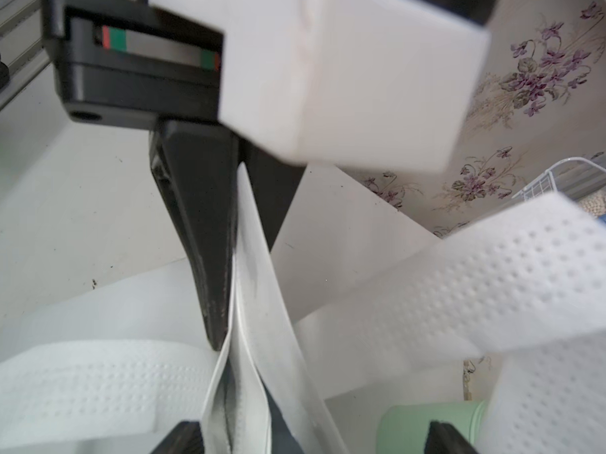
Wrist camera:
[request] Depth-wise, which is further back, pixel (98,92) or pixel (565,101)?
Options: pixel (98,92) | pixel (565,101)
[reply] pixel (565,101)
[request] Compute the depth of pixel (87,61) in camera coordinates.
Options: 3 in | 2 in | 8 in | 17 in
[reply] 3 in
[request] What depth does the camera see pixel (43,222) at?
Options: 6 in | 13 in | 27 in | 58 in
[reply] 13 in
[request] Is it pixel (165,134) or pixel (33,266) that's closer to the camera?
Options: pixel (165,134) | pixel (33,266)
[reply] pixel (165,134)
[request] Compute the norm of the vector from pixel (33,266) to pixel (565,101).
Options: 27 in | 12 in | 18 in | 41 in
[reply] 27 in
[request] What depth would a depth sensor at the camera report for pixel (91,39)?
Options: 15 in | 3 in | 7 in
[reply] 3 in
